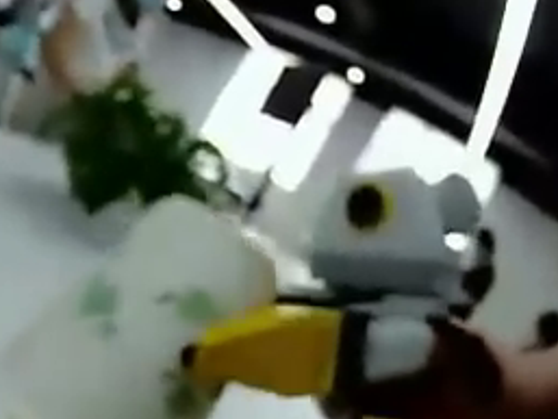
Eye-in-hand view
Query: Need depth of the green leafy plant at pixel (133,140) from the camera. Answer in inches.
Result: That's 30.0 in.
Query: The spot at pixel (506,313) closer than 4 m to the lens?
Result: Nope.
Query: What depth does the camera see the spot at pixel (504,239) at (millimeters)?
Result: The depth is 4978 mm.
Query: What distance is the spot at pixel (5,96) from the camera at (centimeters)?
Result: 236.7 cm or so.
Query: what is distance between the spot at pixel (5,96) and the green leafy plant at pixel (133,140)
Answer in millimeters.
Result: My estimate is 2184 mm.
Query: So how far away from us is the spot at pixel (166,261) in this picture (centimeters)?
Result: The spot at pixel (166,261) sits about 12.7 cm away.
